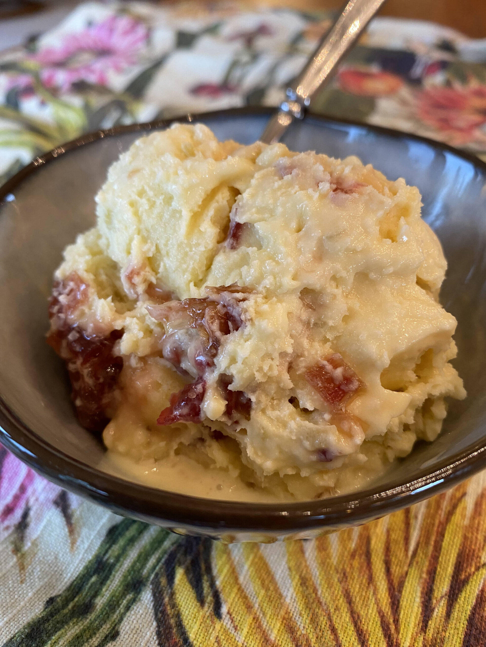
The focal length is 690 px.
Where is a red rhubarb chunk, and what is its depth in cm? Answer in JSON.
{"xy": [333, 380], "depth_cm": 14.9}
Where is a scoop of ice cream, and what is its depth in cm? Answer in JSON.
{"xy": [271, 299], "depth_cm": 15.0}
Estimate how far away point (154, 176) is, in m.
0.163
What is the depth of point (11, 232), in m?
0.173
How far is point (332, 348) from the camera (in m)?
0.152
